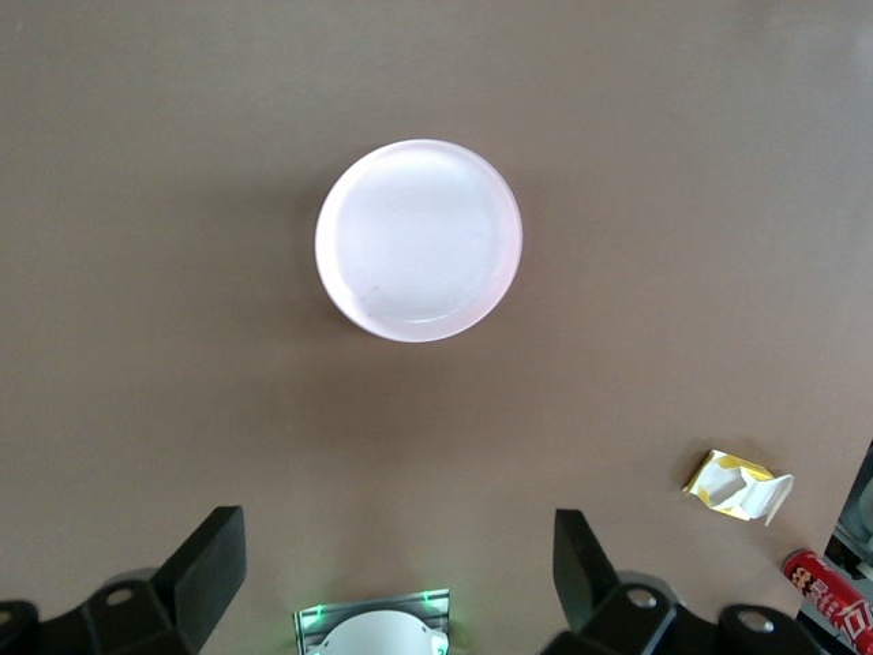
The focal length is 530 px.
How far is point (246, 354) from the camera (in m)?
0.504
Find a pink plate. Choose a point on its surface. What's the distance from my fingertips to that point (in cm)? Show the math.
Where the fingertips would meet: at (405, 522), depth ≈ 16.4 cm
Pink plate: at (419, 242), depth ≈ 48.8 cm
Ahead = object depth - fingertip depth = 48.8 - 16.4 = 32.4 cm
Right of the fingertips ≈ -0.8 cm
Down from the fingertips ≈ -14.0 cm
Straight-line distance = √(ahead² + right² + down²) = √(32.4² + (-0.8)² + (-14.0)²) = 35.3 cm
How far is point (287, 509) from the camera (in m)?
0.581
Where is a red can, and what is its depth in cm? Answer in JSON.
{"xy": [830, 595], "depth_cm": 70.6}
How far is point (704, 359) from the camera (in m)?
0.600
